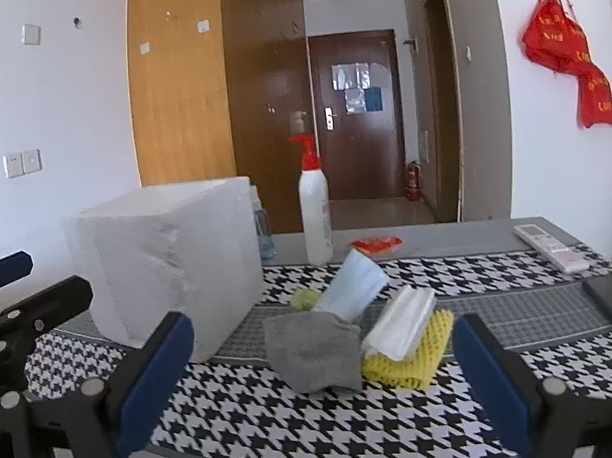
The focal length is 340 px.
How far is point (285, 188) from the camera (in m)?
2.468
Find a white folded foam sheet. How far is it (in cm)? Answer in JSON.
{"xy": [401, 319], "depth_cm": 30.5}
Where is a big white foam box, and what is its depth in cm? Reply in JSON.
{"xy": [168, 264], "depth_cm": 27.4}
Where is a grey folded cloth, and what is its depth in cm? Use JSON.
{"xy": [313, 352], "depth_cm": 27.1}
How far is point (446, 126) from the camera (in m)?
2.657
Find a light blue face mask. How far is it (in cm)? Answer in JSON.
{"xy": [354, 283], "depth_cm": 33.1}
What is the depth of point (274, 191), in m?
2.180
